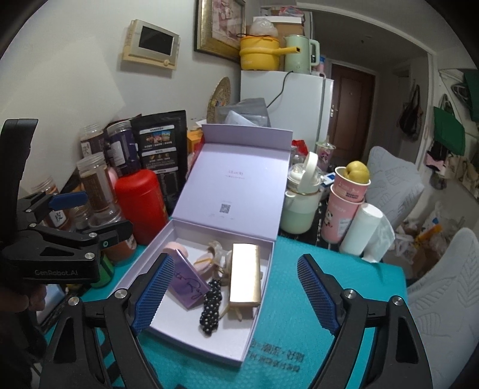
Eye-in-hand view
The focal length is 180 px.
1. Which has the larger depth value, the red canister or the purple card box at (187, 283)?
the red canister
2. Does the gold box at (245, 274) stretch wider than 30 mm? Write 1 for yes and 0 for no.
1
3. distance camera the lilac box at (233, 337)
232 mm
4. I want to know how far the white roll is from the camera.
331 mm
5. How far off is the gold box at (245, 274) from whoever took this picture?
264 mm
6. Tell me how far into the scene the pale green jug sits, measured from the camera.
389 mm
